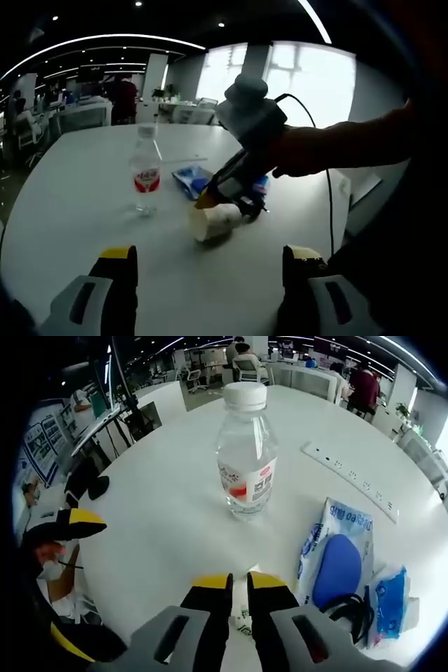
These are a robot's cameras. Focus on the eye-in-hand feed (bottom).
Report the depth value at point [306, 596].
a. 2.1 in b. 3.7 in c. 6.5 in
c
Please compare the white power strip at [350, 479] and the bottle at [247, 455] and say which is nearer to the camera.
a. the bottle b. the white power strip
a
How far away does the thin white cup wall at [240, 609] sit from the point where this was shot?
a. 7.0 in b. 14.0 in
a
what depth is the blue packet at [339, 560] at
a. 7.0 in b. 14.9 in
a
